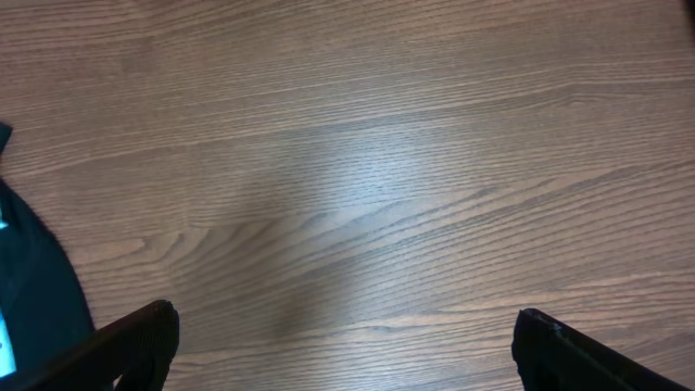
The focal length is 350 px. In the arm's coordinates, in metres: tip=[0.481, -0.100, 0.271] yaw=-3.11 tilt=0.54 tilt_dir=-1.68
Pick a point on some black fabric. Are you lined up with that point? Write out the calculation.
Black fabric: pixel (45, 310)
Where the gripper would land: (326, 249)
Error right in the image ≈ -0.275 m
Error up in the image ≈ -0.060 m
Image right, in the arm's axes = (cos(yaw), sin(yaw)) = (cos(-3.11), sin(-3.11)) = (-1.000, -0.032)
Image up, in the arm's axes = (-sin(yaw), cos(yaw)) = (0.032, -1.000)
Move = error right · image right + error up · image up = -0.275 · (-1.000, -0.032) + (-0.060) · (0.032, -1.000) = (0.273, 0.069) m
New position = tip + move = (0.481, -0.100) + (0.273, 0.069) = (0.754, -0.031) m
Length of the move = √(0.273² + 0.069²) = 0.282 m
Lined up (within 0.02 m)? 0.282 ≥ 0.02, so no
